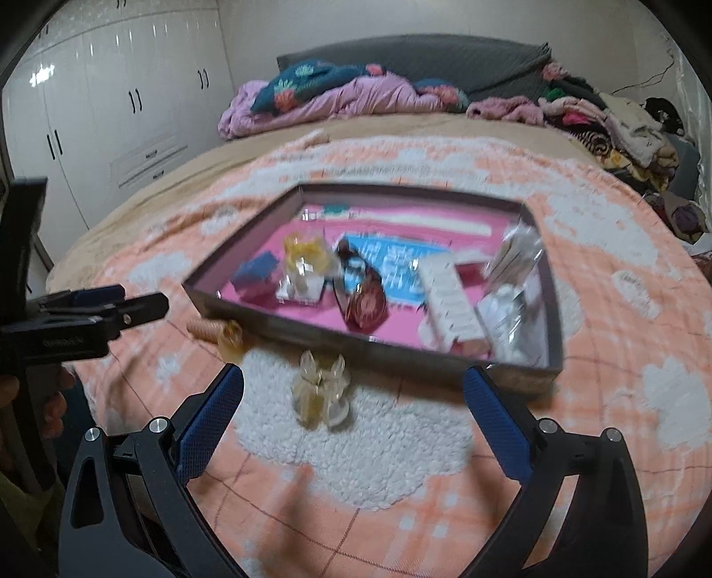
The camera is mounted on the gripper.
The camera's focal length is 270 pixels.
closest to cam between the pearl clip @ (322, 393) and point (181, 87)?
The pearl clip @ (322, 393)

I'd like to know the distance between the pearl clip @ (322, 393) and point (406, 425).
6 cm

What distance is point (536, 92) from the camera at?
115 cm

